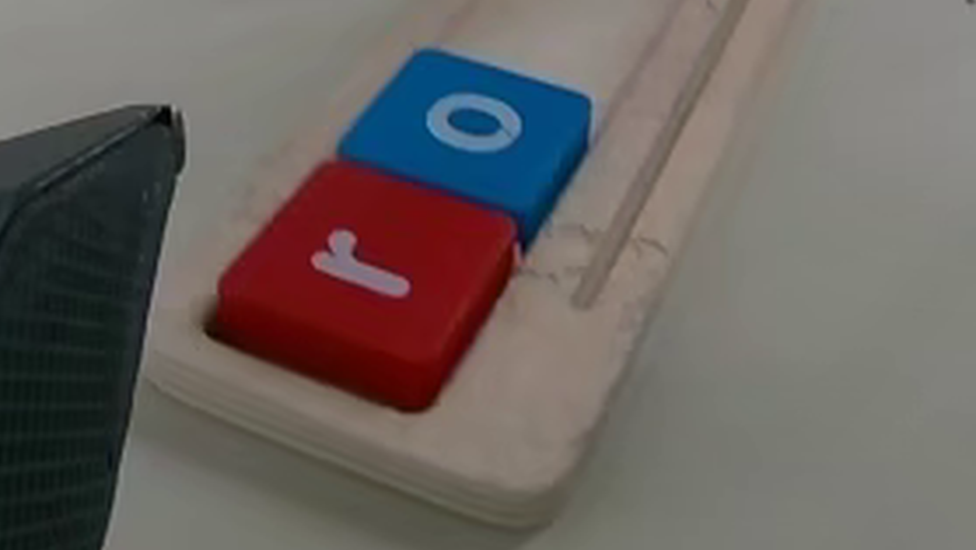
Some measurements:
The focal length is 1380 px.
To fit around the red block located at 369,282, the fingers should spread three centimetres.
